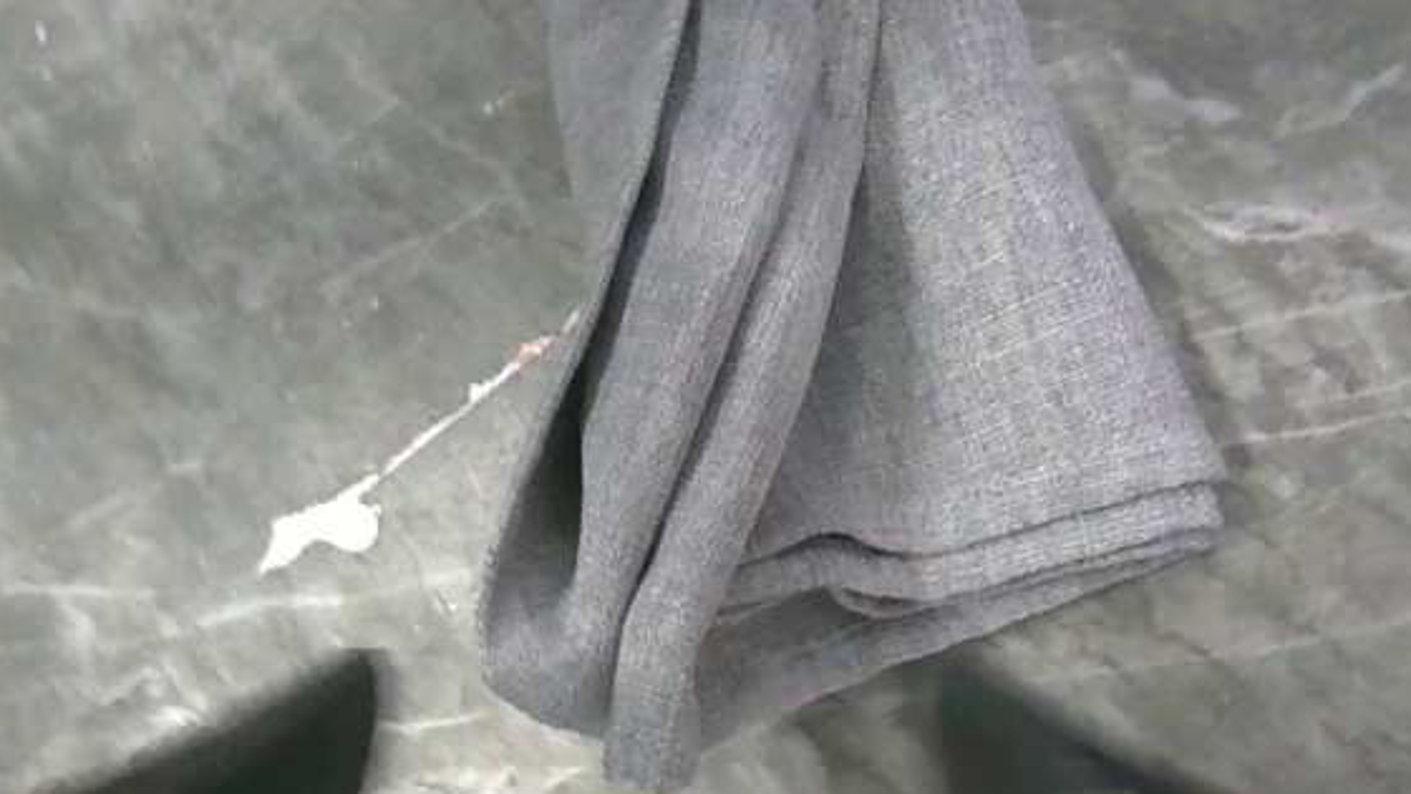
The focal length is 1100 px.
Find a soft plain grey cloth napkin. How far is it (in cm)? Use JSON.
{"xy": [870, 442], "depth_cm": 18.7}
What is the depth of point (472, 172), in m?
0.231
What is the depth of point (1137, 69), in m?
0.189
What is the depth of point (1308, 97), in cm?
18.0
